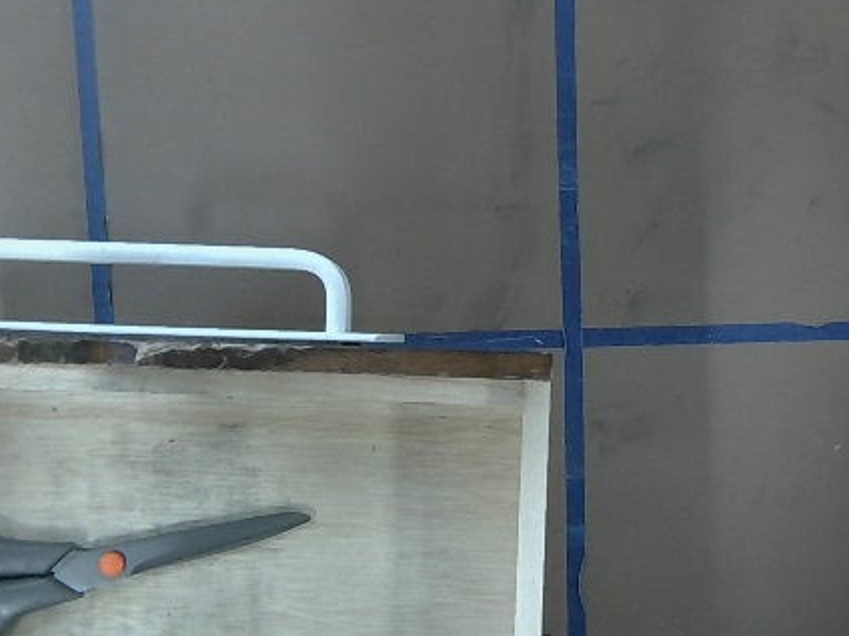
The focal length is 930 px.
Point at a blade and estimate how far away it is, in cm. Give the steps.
Pixel: (85, 569)
Edges: (56, 577), (293, 510)
Size in pixels = sqrt((293 - 56)**2 + (577 - 510)**2) = 246 px
True size ~ 9.5 cm
Depth = focal length * true size / size in pixels = 930 * 9.5 / 246 = 35.9 cm
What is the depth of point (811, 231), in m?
0.474
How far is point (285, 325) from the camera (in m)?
0.483
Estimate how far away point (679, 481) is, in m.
0.490
